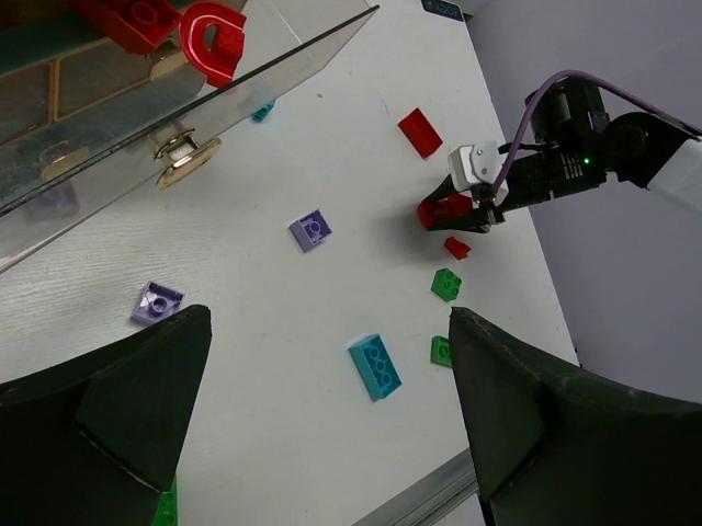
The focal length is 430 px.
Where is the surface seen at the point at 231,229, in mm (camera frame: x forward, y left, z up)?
(435, 112, 38)

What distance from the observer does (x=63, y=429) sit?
0.073 meters

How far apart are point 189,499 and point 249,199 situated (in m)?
0.284

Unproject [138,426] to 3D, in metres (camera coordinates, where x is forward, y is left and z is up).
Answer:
(0.099, 0.048, -0.037)

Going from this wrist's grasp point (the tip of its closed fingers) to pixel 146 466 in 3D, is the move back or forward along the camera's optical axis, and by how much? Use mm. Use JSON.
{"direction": "back", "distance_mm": 47}

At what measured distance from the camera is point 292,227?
468mm

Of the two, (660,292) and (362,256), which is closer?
(362,256)

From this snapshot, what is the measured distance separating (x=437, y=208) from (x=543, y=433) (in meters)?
0.531

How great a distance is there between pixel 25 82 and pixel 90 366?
0.731ft

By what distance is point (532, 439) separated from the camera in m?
0.082

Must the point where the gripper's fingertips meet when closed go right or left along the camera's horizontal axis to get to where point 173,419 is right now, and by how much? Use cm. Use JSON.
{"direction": "left", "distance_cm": 4.2}

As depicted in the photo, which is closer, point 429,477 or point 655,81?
point 429,477

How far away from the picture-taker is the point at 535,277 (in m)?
0.722

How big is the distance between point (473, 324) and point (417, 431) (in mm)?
426

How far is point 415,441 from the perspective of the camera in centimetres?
50.1

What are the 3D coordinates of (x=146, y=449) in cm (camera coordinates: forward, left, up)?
(10.3, 4.8, -4.4)

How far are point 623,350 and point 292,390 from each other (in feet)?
2.009

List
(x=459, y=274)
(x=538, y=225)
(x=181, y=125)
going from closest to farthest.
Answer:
(x=181, y=125), (x=459, y=274), (x=538, y=225)

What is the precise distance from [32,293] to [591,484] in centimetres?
38.4

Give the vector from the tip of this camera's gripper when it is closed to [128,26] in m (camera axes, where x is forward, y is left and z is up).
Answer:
(0.082, 0.111, 0.147)

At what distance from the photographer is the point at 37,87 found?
243mm

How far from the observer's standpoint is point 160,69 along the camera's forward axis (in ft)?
1.013

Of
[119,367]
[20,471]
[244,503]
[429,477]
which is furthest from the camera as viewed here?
[429,477]

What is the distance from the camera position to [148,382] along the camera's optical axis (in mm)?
104

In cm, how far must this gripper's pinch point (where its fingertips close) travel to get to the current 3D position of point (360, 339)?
34.9

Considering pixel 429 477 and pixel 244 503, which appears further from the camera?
pixel 429 477

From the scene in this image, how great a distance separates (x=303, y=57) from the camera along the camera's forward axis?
0.256m
